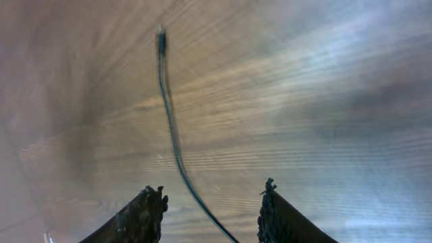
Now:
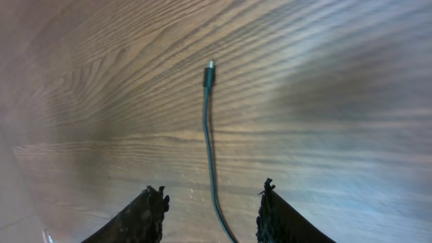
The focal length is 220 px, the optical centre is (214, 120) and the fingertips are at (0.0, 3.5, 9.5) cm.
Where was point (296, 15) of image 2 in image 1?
out of view
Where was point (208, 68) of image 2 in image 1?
[159, 32]
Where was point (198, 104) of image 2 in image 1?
[155, 71]
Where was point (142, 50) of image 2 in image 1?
[112, 32]
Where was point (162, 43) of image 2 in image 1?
[126, 21]
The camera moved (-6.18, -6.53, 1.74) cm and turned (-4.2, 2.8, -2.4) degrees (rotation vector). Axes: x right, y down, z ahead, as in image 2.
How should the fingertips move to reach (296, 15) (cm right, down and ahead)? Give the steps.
Match in image 1: out of view, so can't triangulate
Depth ≈ 17.3 cm
Right of the camera ≈ 6.6 cm
Down from the camera ≈ -8.3 cm
From the fingertips = (right, down, depth) - fingertips = (6.6, -8.3, 17.3) - (0.0, 3.5, 9.5) = (6.6, -11.8, 7.8) cm
Would the fingertips close on that exact spot? no
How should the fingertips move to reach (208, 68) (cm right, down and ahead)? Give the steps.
Match in image 1: (159, 32)
Lens distortion: small
Without the rotation = (159, 32) rotated by (4.2, -2.8, 2.4) degrees = (150, 9)
Disparity in y = 9 - 68 = -59 px
Pixels from centre = 9 - 120 = -111 px
Depth = (focal length * move down - pixels from centre * move ahead) / disparity = (220 * (-6.53) - (-111) * 1.74) / (-59) = (-1436.6 - (-193.14)) / (-59) = -1243.46 / (-59) = 21.1 cm
Right of the camera = (x - centre x) * depth / focal length = (208 - 214) * 21.1 / 220 = -0.6 cm
Down from the camera = (y - centre y) * depth / focal length = (68 - 120) * 21.1 / 220 = -5.0 cm
From the fingertips = (right, down, depth) - fingertips = (-0.6, -5.0, 21.1) - (0.0, 3.5, 9.5) = (-0.6, -8.5, 11.6) cm
Would the fingertips close on that exact spot? no
